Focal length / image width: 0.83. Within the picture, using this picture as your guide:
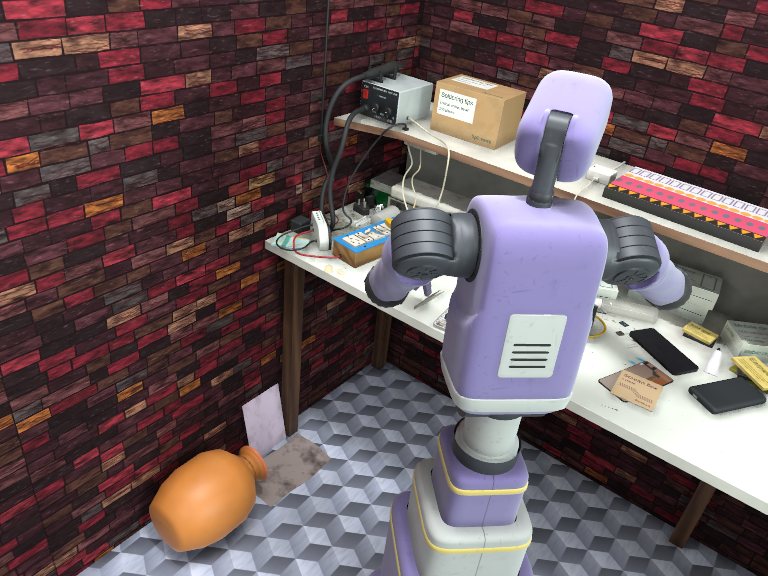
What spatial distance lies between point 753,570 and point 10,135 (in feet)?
7.21

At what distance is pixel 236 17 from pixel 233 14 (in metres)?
0.01

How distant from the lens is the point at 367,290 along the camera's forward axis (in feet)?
3.82

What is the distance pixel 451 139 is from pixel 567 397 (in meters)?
0.89

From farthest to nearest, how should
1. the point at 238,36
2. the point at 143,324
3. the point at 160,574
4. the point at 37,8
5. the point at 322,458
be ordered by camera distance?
the point at 322,458, the point at 160,574, the point at 143,324, the point at 238,36, the point at 37,8

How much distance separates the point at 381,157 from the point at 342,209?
0.29 m

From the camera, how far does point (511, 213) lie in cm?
90.5

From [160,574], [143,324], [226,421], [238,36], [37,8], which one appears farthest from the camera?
[226,421]

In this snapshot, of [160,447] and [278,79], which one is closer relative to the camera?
[278,79]

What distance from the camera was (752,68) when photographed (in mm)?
1431

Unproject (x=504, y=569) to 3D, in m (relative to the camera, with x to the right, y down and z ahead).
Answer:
(0.224, 0.524, 1.194)

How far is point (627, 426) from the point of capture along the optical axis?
1.25m

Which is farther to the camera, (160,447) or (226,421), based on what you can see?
(226,421)

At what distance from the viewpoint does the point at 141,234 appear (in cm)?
139.8

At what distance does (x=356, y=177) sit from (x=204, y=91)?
0.65m

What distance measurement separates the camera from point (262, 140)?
1.57 m

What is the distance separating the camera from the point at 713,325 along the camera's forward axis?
1.60m

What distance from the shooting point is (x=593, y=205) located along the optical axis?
1450 mm

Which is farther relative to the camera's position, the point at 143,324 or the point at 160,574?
the point at 160,574

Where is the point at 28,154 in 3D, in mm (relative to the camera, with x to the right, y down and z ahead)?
(-628, -236, 1133)

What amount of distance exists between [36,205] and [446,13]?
1.23m

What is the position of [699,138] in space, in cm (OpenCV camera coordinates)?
(76.3, -36.1, 155.1)

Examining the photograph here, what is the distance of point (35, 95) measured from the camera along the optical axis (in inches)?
43.39
